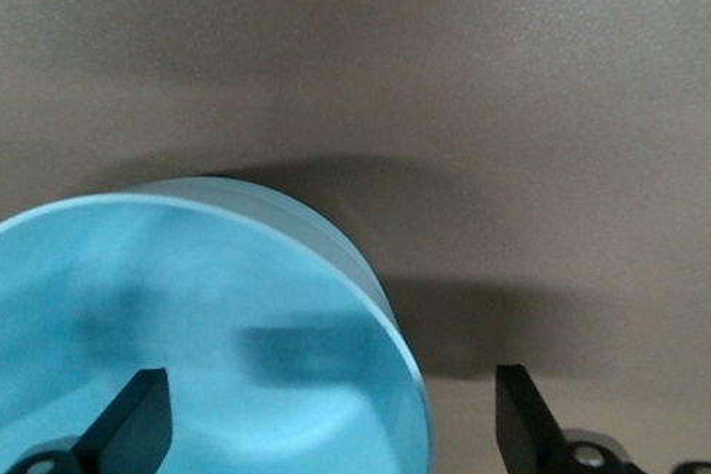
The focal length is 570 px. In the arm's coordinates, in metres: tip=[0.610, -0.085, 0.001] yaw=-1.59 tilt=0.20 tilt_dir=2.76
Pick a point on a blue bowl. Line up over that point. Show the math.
Blue bowl: pixel (213, 280)
Spot straight below the gripper: (334, 375)
Error right in the image ≈ -0.033 m
Error up in the image ≈ 0.030 m
Image right, in the arm's axes = (cos(yaw), sin(yaw)) = (cos(-1.59), sin(-1.59)) = (-0.019, -1.000)
Image up, in the arm's axes = (-sin(yaw), cos(yaw)) = (1.000, -0.019)
Move = error right × image right + error up × image up = -0.033 × (-0.019, -1.000) + 0.030 × (1.000, -0.019) = (0.031, 0.032) m
Goal = tip + move = (0.610, -0.085) + (0.031, 0.032) = (0.641, -0.053) m
Distance to move = √(0.031² + 0.032²) = 0.045 m
Already lined up (within 0.02 m)? 0.045 ≥ 0.02, so no
